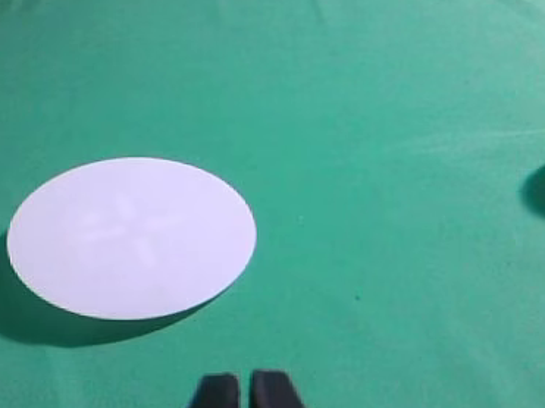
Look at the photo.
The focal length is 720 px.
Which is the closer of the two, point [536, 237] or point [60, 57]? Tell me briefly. Point [536, 237] sits closer.
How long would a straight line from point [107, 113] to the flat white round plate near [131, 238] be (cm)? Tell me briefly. Roughly 14.0 centimetres.
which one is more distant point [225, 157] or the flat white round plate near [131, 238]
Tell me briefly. Point [225, 157] is the farther one.
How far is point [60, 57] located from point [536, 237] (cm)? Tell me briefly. Straight line: 35.3 centimetres.
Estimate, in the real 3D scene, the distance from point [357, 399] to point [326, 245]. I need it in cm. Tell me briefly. It's about 8.9 centimetres.
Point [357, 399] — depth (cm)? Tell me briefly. I'd say 26.9 centimetres.
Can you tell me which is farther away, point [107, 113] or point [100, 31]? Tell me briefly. The farther one is point [100, 31].
